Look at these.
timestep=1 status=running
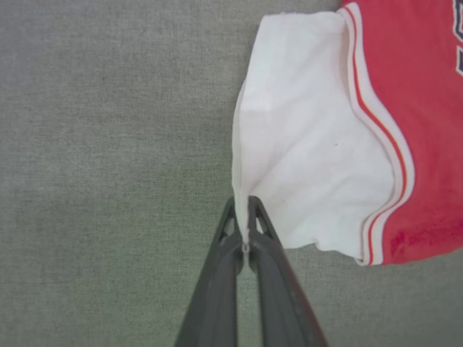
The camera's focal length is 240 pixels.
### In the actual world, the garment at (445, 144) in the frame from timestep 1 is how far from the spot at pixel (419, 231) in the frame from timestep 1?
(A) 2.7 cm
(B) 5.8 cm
(B) 5.8 cm

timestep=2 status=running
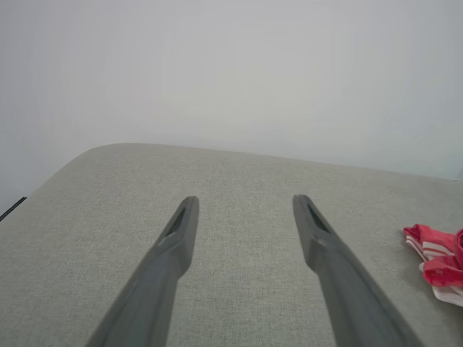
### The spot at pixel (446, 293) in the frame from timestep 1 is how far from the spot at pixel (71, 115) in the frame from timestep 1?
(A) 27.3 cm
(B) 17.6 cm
(A) 27.3 cm

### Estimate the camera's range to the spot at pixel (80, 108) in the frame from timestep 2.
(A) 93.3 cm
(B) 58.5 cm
(B) 58.5 cm

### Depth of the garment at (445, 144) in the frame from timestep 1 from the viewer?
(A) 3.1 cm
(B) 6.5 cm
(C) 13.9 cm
(C) 13.9 cm

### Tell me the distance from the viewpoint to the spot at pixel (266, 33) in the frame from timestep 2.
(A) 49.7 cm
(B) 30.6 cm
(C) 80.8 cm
(A) 49.7 cm

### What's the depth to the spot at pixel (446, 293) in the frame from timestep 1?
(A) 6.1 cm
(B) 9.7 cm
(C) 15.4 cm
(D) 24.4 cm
(C) 15.4 cm

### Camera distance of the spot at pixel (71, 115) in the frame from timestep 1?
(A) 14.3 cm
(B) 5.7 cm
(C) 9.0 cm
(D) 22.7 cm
(A) 14.3 cm

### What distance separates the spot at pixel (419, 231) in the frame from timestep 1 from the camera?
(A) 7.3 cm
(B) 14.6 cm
(B) 14.6 cm

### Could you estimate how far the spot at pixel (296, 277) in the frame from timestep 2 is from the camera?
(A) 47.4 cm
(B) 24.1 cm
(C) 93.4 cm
(B) 24.1 cm

